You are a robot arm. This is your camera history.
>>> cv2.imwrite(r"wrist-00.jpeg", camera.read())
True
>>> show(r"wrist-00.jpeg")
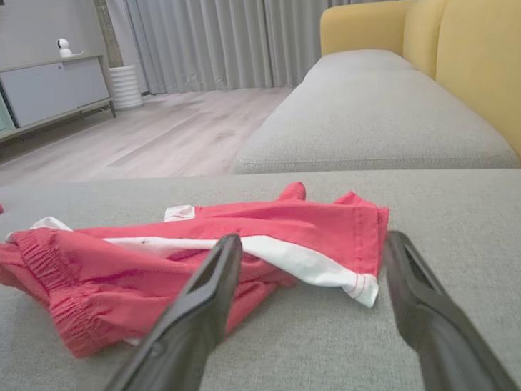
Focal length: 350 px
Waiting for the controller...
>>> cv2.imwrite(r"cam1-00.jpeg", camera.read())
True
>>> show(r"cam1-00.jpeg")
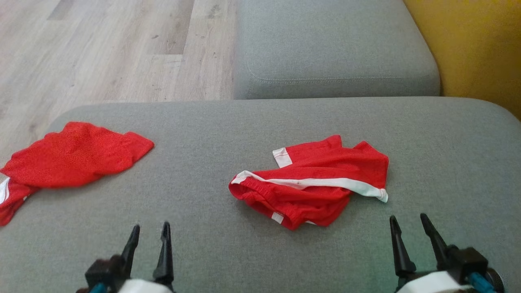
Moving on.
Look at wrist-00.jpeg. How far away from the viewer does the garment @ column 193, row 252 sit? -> 0.25 m.
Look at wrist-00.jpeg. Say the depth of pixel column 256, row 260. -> 0.24 m.
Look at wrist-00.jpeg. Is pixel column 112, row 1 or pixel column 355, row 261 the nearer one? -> Pixel column 355, row 261.
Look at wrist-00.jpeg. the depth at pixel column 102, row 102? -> 3.07 m.
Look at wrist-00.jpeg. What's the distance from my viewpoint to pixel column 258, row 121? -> 2.49 m.
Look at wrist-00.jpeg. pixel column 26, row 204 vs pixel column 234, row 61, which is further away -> Pixel column 234, row 61.
